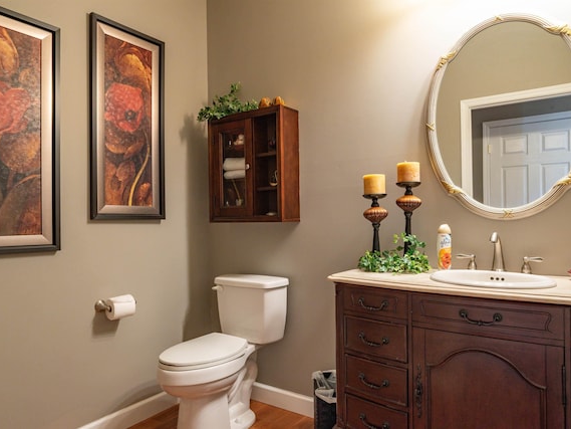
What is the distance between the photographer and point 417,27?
1.96 metres

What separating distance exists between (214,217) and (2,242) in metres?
1.09

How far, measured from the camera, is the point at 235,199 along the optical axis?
247cm

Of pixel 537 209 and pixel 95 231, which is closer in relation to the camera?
pixel 537 209

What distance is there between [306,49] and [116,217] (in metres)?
1.43

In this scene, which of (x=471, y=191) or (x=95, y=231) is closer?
(x=471, y=191)

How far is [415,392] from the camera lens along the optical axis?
5.03ft

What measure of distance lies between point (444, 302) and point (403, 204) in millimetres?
532

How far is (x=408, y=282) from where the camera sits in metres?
1.56

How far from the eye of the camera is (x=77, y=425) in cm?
206

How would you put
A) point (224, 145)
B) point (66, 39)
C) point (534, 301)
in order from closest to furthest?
point (534, 301), point (66, 39), point (224, 145)

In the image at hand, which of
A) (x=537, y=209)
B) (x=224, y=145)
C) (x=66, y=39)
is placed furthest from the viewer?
(x=224, y=145)

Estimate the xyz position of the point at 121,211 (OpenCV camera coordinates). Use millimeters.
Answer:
(-908, -17, 2258)

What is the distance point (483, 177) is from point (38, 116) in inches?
81.5

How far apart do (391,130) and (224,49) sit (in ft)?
4.44

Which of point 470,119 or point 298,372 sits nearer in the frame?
point 470,119

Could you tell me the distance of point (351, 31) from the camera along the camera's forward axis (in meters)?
2.19

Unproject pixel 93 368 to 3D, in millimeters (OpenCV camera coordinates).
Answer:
(-1008, 807, 2139)

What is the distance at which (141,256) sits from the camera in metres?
2.39

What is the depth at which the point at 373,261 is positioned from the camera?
73.0 inches

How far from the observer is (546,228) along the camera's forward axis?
1653 millimetres

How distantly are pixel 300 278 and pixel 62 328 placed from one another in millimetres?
1259

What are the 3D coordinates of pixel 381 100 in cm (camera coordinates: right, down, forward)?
(49, -58, 208)
